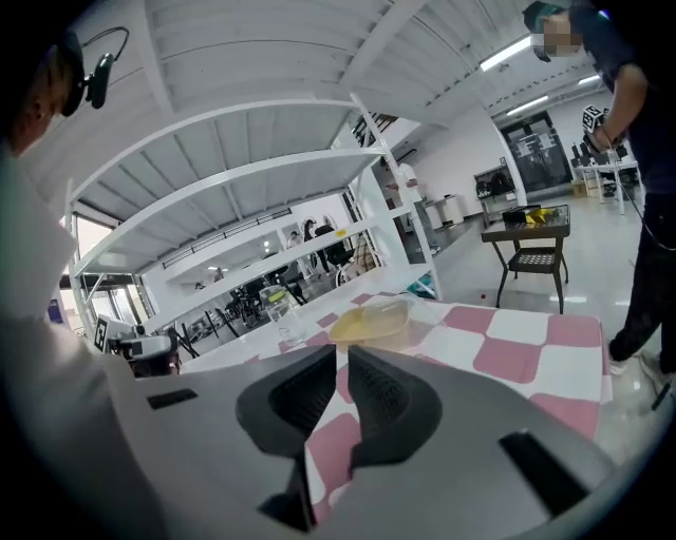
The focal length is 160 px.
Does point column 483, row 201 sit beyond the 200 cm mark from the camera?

yes

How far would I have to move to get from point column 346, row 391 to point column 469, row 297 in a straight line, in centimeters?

169.8

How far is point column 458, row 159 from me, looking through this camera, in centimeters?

297.6

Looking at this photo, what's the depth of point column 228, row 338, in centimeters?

244.5

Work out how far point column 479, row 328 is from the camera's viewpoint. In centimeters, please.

20.6

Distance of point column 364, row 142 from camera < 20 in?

no

